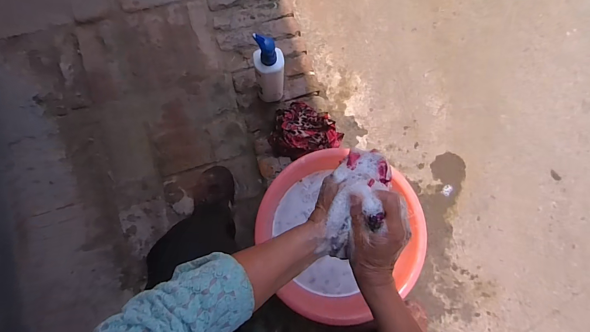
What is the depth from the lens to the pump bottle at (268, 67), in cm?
76.3
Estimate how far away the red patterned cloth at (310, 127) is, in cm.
83.5
